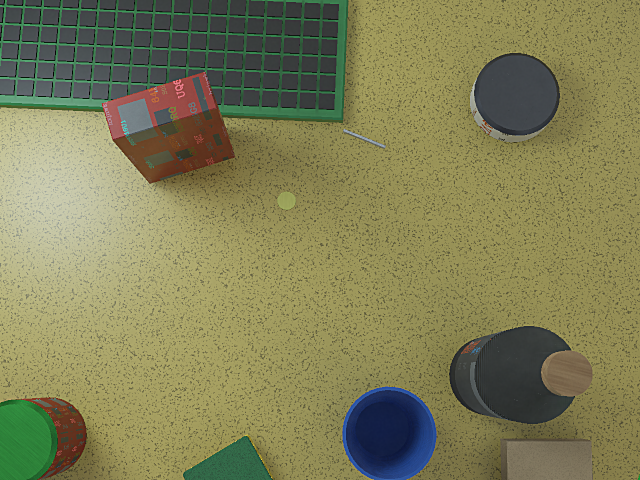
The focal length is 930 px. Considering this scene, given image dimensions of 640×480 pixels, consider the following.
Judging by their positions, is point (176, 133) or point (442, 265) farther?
point (442, 265)

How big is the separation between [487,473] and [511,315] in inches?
6.09

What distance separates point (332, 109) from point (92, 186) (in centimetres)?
25.4

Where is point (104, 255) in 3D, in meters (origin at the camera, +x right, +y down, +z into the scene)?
(-0.215, 0.015, 0.928)

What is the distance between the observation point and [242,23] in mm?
947

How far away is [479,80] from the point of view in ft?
3.020

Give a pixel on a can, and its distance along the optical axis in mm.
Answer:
[514,97], 917 mm

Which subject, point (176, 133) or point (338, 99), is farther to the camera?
point (338, 99)

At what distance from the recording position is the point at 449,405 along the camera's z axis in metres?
0.906

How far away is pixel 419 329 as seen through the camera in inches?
36.11

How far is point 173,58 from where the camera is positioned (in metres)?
0.941

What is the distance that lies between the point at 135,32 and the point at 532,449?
56.5cm

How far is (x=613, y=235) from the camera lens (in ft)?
3.056

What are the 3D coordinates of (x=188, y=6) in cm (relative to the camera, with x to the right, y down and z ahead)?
(-13.4, -23.8, 94.9)

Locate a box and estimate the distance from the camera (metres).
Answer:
[170,128], 0.786 metres

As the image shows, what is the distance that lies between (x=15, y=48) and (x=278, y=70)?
268 mm

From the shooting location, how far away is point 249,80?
36.92 inches

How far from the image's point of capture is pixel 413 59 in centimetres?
95.9
